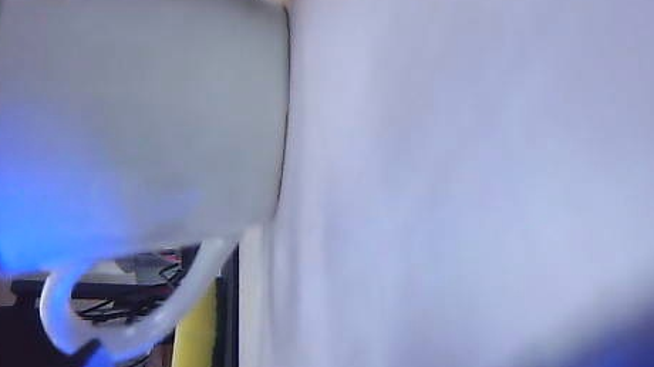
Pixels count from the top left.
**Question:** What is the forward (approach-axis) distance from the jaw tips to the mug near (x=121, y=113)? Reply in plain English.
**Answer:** Along the tool axis, the mug near (x=121, y=113) sits beyond the tool tip by 0.078 metres.

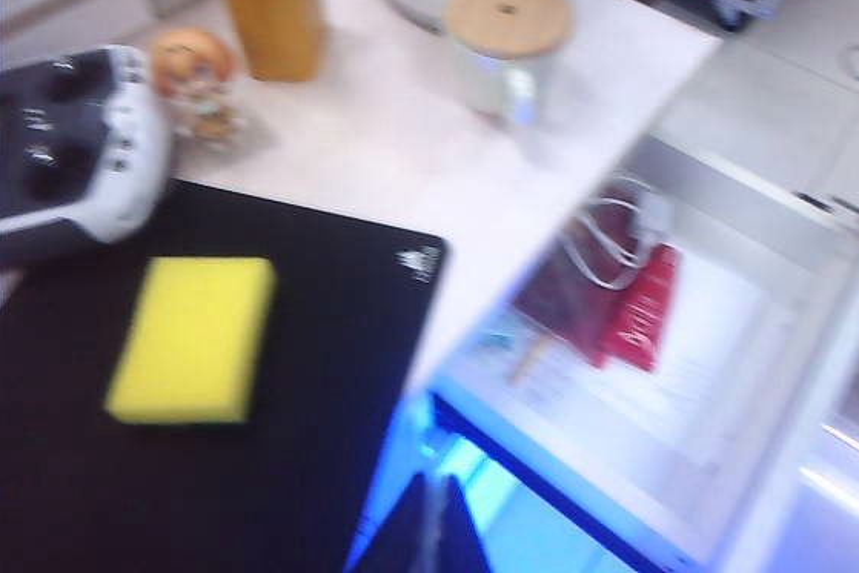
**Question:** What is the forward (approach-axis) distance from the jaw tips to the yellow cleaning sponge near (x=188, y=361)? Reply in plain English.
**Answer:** Along the tool axis, the yellow cleaning sponge near (x=188, y=361) sits beyond the tool tip by 0.240 metres.

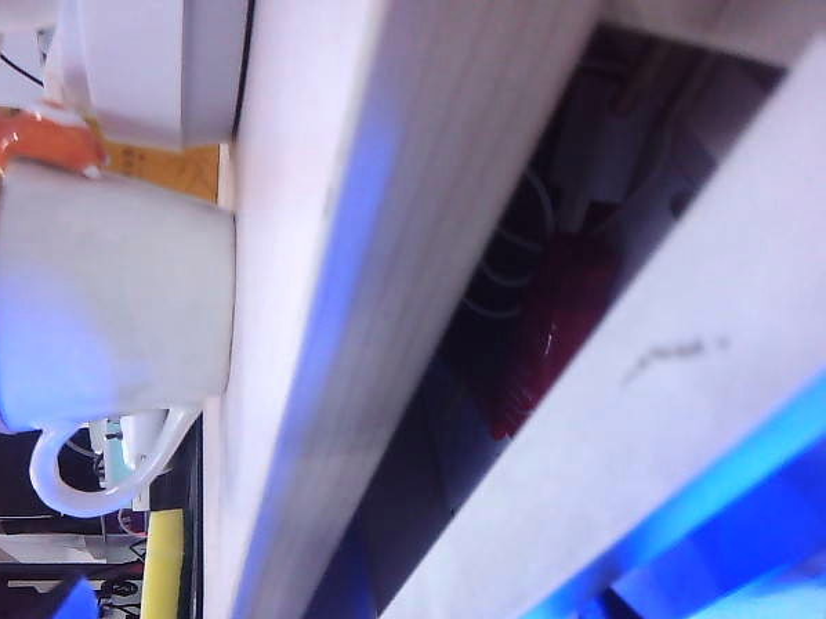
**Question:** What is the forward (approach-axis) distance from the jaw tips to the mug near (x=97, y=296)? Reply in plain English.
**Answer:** Along the tool axis, the mug near (x=97, y=296) sits beyond the tool tip by 0.118 metres.

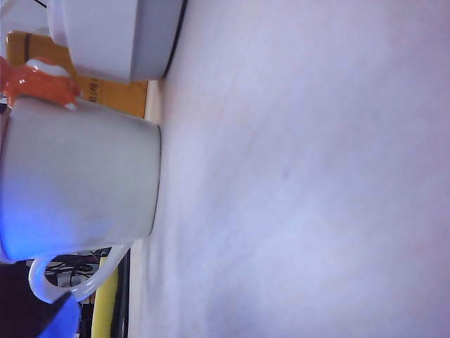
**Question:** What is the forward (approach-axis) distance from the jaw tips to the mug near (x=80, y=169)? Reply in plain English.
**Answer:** Along the tool axis, the mug near (x=80, y=169) sits beyond the tool tip by 0.077 metres.

